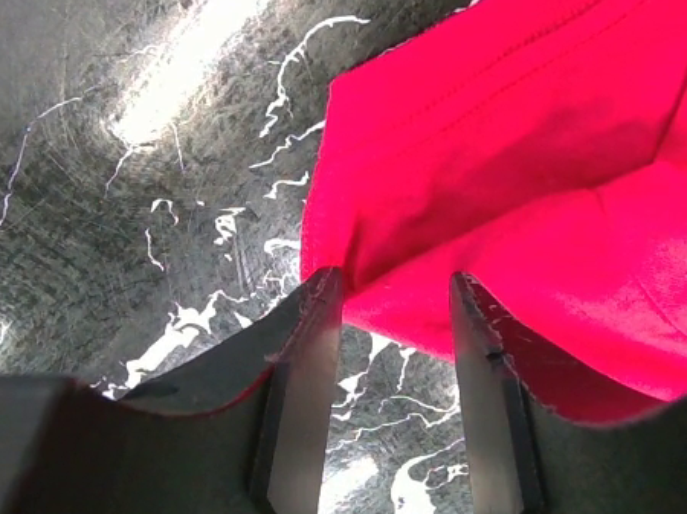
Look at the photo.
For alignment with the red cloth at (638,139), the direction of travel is right.
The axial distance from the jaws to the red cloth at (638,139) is 2.7 cm.
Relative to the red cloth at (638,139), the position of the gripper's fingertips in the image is lower.
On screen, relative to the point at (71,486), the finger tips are higher.
